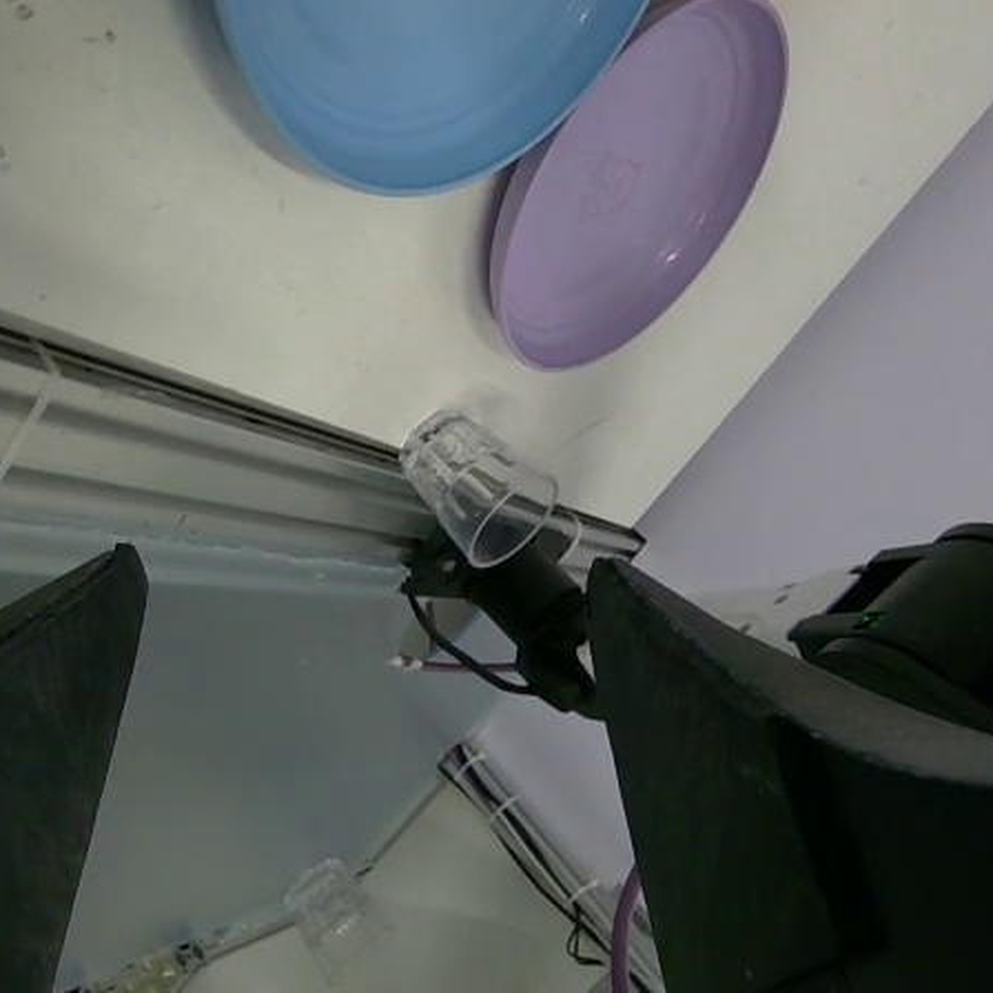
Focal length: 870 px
The purple plate at <615, 211>, left of the hand or right of it? Reply in plain English.
Looks like right.
does the gripper's pointing line pass within 2 inches of the blue plate at <413, 56>
Reply YES or NO.
YES
if the hand moves 12 inches straight ahead, does it still fall short of the blue plate at <413, 56>
Reply YES or NO.
NO
What's the forward offset of the purple plate at <615, 211> from the fingertips along the tool axis? Answer in inches. A rough figure will do. Reply in plain English.
Roughly 13 inches.
